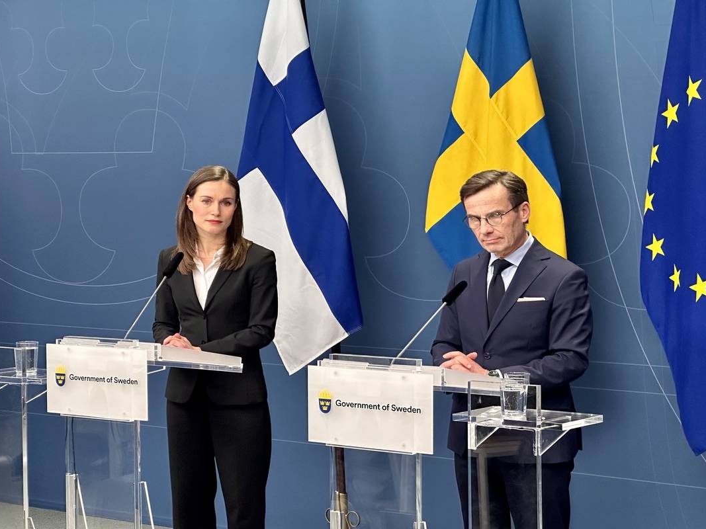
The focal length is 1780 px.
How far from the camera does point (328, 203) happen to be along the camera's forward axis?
7802 millimetres

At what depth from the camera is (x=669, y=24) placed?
697cm

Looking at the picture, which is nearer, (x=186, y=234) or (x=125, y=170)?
(x=186, y=234)

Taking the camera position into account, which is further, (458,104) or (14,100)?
(14,100)

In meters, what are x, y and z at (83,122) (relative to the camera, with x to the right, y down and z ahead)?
(-1.46, -0.77, 9.68)

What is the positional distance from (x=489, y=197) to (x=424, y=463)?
310cm

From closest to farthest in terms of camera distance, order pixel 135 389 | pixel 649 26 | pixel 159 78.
pixel 135 389 → pixel 649 26 → pixel 159 78

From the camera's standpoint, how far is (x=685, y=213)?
6299 mm

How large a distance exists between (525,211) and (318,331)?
2.51m

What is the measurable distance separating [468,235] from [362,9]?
1.43 m

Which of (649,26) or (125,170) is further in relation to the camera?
(125,170)

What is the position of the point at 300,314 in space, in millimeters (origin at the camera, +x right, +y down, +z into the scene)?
(-230, 220, 7830)

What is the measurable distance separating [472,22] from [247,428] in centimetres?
236

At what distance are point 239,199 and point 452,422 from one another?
51.4 inches

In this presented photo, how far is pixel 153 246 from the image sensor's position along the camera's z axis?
9329mm

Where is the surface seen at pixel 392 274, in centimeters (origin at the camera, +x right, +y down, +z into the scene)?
(18, 5, 819)

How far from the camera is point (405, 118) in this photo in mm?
8076

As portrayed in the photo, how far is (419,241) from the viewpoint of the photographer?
26.4ft

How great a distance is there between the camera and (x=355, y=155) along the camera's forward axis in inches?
329

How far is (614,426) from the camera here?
287 inches

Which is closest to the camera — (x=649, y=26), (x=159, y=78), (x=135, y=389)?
(x=135, y=389)

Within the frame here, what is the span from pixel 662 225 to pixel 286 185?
202 cm

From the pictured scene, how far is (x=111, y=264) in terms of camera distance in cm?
956
